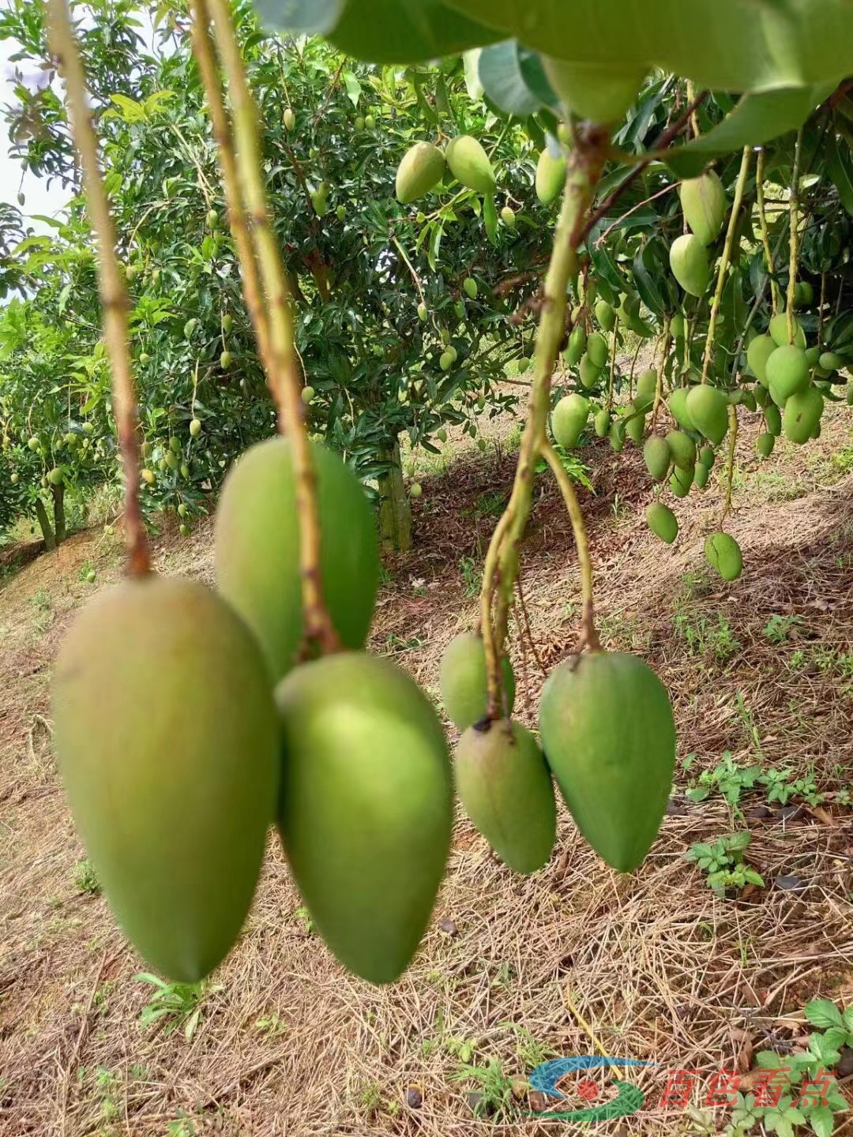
The z-distance from the camera to the mango tree branch located at (540,403) is 45.9 centimetres.
The z-distance from the camera to the mango cluster located at (253,738) is 40.5 centimetres.
The z-distance from the camera to the mango leaf located at (747,128) is 52.2 centimetres.
